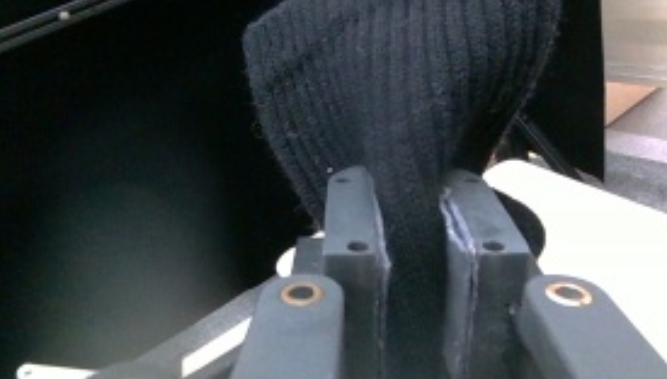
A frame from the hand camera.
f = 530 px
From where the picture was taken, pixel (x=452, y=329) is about 3.4 inches away.
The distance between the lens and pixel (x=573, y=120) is 56.9 inches.
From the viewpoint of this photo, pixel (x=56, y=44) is 44.2 inches away.
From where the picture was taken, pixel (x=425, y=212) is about 3.9 inches away.
